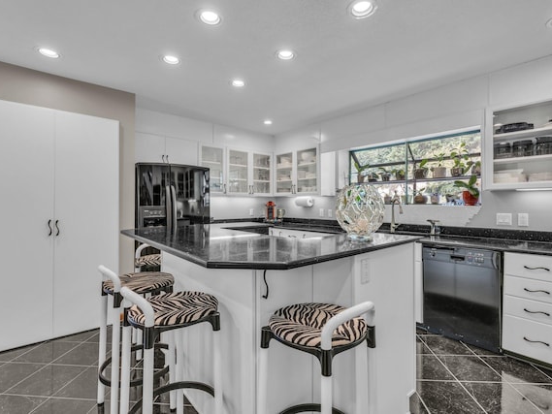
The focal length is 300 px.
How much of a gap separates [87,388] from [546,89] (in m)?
4.38

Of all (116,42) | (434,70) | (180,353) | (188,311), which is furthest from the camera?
(434,70)

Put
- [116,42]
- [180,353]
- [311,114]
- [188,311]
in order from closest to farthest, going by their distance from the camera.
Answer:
1. [188,311]
2. [180,353]
3. [116,42]
4. [311,114]

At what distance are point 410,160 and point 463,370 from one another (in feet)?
8.17

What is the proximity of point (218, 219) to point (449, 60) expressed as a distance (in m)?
3.77

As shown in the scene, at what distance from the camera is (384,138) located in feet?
12.1

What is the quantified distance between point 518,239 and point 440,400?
1.85 m

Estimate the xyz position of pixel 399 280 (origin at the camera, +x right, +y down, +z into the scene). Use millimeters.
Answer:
(770, 459, 1830)

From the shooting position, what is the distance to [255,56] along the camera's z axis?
2594 mm

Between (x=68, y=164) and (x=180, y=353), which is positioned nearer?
(x=180, y=353)

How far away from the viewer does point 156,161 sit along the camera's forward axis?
160 inches

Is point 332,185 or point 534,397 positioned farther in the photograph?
point 332,185

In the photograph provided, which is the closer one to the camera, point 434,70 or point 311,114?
point 434,70

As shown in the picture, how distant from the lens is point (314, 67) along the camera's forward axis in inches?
109

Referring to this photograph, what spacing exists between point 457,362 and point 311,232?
227 cm

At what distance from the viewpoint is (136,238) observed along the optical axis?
6.68ft

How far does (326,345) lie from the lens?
40.8 inches

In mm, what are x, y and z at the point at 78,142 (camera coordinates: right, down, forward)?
(-1956, -644, 2973)

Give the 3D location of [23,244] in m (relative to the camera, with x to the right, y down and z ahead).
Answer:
(-2.27, 0.34, 2.72)

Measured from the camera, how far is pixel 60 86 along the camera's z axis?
3.05 meters

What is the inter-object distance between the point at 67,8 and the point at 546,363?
169 inches

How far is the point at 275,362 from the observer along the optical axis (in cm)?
139

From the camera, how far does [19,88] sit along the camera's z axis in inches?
113
